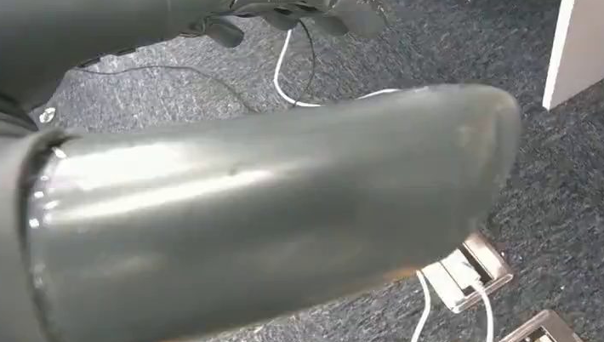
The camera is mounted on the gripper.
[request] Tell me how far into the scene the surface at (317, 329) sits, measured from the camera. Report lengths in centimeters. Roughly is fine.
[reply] 63
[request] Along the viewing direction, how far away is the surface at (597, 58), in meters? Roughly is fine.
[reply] 0.61
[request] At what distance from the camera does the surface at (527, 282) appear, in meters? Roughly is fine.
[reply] 0.59
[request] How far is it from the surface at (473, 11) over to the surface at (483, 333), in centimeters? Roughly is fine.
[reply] 68
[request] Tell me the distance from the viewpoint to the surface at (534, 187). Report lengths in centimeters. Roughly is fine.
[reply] 65
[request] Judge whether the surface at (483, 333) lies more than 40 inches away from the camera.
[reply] No
